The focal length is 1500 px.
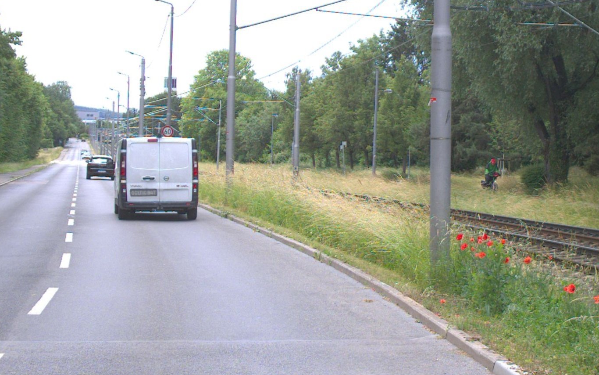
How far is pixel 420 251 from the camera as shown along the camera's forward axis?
17984mm

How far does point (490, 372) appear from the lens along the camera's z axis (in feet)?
34.9

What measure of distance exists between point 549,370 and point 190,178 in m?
24.4

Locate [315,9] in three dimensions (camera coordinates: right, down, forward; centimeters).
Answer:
(47, -508, 4311)

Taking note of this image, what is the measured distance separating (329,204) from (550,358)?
14.5 metres

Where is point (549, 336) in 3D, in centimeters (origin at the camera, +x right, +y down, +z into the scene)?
(195, 115, 1176)

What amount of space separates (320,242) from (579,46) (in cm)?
4668

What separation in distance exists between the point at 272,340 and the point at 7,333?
2326mm

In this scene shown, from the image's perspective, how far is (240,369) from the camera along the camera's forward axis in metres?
10.8

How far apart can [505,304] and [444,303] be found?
0.89 meters

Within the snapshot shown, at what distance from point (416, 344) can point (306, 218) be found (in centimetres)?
1701

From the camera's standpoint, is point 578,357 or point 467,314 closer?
point 578,357

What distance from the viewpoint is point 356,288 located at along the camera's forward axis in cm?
1748

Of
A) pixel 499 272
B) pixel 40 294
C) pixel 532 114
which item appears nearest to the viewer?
pixel 499 272

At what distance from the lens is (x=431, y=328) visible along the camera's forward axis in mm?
13402

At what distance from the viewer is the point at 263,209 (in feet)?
118

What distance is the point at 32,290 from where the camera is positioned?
678 inches

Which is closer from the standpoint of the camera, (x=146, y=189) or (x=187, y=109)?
(x=146, y=189)

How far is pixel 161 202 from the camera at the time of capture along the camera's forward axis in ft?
112

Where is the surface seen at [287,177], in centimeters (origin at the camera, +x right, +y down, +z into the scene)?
(-24, -21, 3133)

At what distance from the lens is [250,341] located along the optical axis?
41.2 feet

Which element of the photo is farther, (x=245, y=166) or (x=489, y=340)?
(x=245, y=166)

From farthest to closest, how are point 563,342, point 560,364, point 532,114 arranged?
point 532,114, point 563,342, point 560,364
